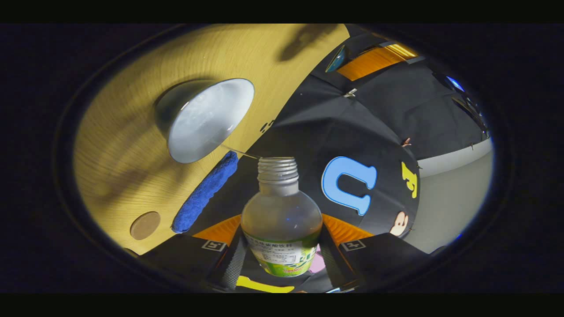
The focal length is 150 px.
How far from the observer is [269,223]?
3.68 inches

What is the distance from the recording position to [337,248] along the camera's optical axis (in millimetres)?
76

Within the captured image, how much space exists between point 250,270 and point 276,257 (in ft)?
1.36

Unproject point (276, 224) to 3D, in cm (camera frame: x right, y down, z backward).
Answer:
(-0.1, 4.0, -9.3)

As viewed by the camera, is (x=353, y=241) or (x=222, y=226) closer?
(x=353, y=241)

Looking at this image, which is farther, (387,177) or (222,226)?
(387,177)

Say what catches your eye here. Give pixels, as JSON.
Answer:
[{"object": "teacup", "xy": [205, 119]}, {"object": "water bottle", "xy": [282, 220]}]

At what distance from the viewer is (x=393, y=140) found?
0.59m

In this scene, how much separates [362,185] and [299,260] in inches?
24.26

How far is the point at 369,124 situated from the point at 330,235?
2.436ft

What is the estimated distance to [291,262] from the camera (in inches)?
3.93

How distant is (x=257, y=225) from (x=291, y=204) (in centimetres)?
3.0

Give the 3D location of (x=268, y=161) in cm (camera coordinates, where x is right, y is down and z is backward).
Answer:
(-0.7, -0.9, -10.2)

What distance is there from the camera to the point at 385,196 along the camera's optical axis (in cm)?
58.1

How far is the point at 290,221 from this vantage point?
94 mm

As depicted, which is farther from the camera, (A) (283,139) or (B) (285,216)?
(A) (283,139)

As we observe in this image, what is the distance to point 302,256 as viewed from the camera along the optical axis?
101mm

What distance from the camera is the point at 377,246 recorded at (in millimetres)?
63
